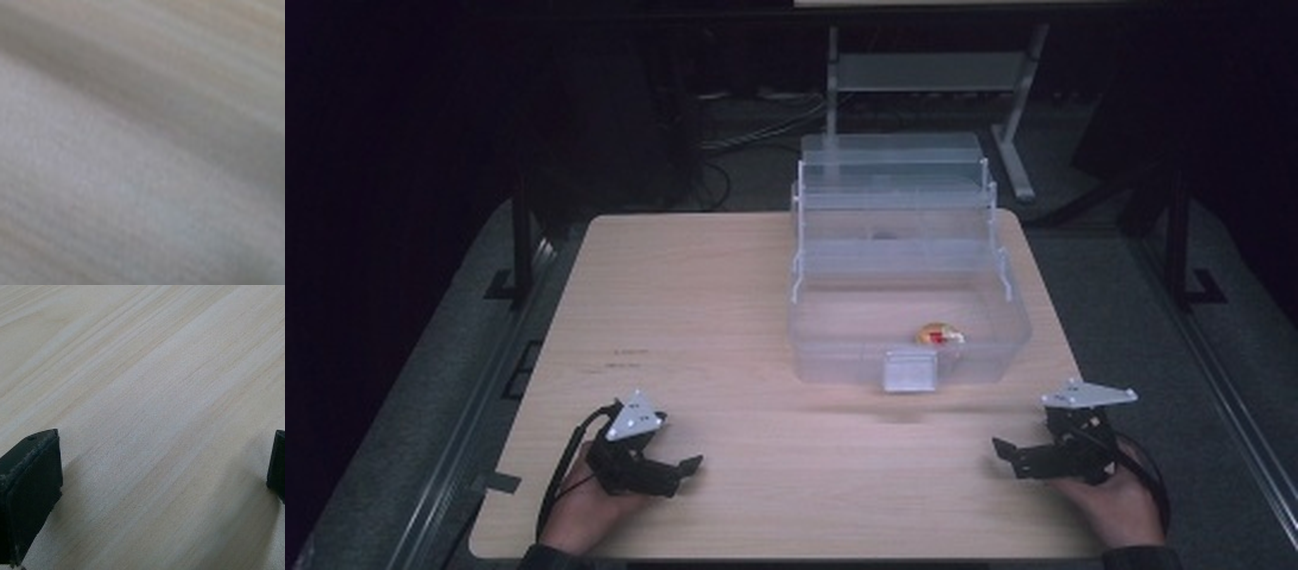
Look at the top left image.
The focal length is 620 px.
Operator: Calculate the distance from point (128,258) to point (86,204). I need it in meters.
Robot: 0.012 m.
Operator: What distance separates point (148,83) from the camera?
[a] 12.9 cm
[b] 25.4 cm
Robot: a
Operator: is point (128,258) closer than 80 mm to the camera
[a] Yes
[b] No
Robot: b
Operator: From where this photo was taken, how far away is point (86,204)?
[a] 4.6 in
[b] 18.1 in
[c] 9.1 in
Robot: a
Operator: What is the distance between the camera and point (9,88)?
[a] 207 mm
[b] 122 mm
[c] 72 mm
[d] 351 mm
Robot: b
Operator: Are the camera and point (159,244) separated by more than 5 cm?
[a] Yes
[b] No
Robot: a
